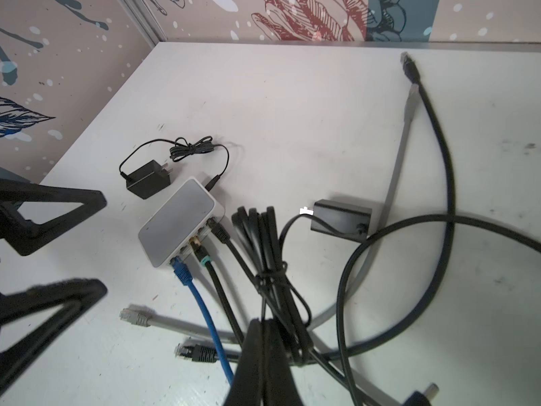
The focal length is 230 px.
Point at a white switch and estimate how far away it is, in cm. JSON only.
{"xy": [181, 225], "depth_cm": 27.6}
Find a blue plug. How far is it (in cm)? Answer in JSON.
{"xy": [181, 271], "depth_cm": 25.5}
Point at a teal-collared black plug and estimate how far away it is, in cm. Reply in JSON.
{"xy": [202, 258], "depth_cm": 25.5}
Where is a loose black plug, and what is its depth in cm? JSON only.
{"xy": [194, 351], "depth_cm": 22.2}
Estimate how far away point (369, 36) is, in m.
0.361
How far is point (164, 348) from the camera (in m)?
0.242
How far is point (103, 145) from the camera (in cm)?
46.4
